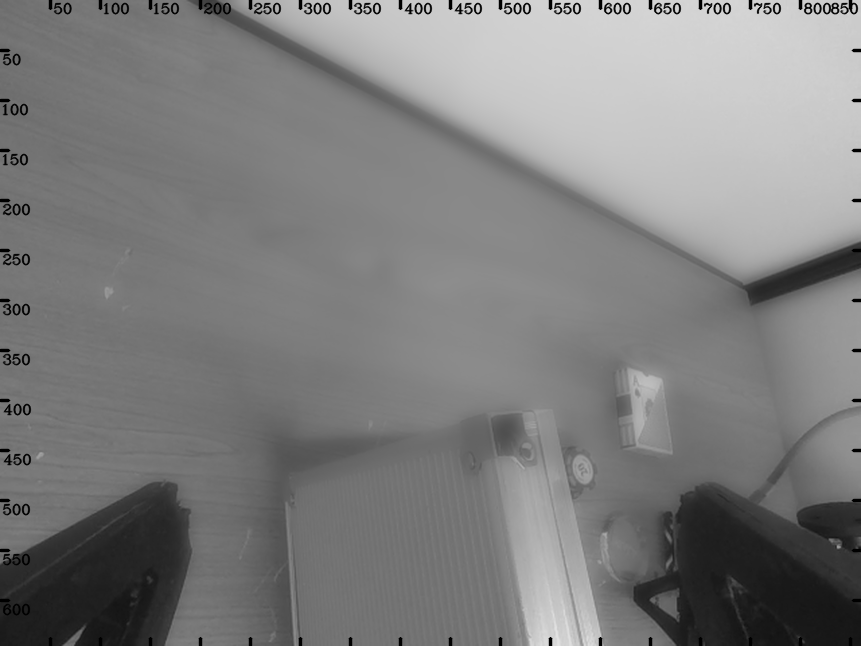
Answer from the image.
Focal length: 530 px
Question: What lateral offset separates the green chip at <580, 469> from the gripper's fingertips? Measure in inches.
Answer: right by 5.4

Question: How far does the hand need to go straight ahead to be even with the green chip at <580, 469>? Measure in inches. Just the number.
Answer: 12.4

